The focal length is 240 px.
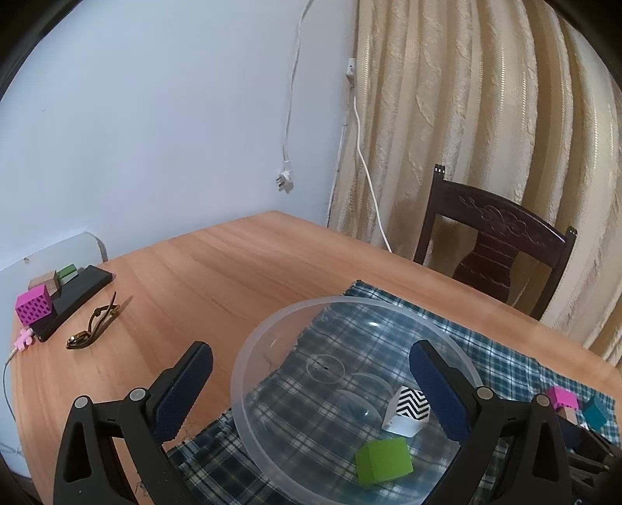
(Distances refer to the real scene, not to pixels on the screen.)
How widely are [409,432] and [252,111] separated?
0.622 metres

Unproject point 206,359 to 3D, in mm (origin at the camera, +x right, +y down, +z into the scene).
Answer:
(-47, 38, 95)

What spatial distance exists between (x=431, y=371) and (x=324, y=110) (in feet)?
2.542

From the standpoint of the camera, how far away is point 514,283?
50.3cm

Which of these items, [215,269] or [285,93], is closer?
[215,269]

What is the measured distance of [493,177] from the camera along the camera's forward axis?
456 mm

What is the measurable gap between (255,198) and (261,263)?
28.0cm

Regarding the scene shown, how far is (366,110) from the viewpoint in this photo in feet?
1.970

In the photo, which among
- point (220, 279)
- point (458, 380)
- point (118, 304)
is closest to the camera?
point (458, 380)

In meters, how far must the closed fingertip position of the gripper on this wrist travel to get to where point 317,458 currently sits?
0.099

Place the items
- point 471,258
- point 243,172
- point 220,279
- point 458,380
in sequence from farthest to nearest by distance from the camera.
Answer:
point 243,172 → point 471,258 → point 220,279 → point 458,380

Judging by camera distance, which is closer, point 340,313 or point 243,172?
point 340,313

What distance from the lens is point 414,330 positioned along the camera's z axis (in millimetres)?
250

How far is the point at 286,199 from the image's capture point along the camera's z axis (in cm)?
67.8

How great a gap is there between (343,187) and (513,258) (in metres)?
0.553

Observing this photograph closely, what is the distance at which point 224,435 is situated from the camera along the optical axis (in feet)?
0.449

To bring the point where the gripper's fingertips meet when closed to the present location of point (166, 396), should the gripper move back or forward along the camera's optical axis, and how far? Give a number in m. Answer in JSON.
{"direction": "back", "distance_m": 0.068}

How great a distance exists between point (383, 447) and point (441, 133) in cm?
69.5

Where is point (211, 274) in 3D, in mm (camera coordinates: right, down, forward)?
(-146, 1, 326)

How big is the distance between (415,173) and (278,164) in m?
0.409

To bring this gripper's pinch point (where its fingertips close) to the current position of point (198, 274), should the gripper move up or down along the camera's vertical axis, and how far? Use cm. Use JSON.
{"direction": "up", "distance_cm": 3.3}

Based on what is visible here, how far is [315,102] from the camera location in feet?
1.912

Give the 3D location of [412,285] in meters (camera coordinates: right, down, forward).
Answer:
(0.169, 0.020, 0.381)

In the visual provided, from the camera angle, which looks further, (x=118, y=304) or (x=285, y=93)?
(x=285, y=93)

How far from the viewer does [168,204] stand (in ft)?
1.311

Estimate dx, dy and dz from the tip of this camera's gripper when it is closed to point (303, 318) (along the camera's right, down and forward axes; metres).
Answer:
(-0.010, 0.013, 0.119)

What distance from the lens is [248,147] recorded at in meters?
0.494
